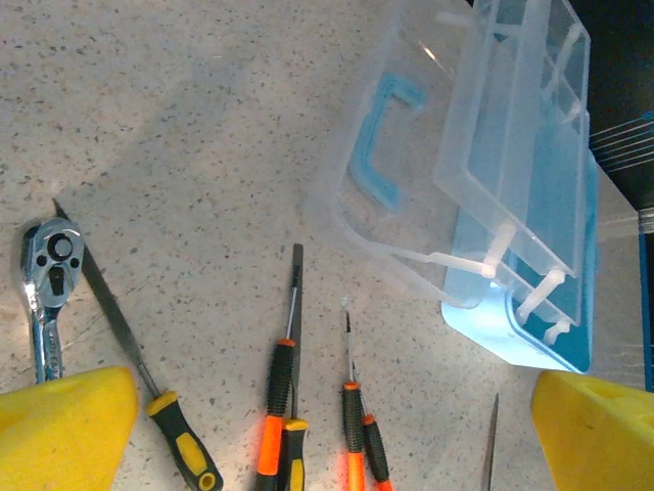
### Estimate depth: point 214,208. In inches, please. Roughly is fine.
10 in.

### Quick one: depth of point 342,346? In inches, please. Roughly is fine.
12 in.

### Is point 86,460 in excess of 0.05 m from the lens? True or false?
True.

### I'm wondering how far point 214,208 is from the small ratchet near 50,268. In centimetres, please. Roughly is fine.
10 cm.

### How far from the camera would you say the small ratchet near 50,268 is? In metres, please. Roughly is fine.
0.18 m.

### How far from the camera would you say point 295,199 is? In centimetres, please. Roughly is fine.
29 cm.

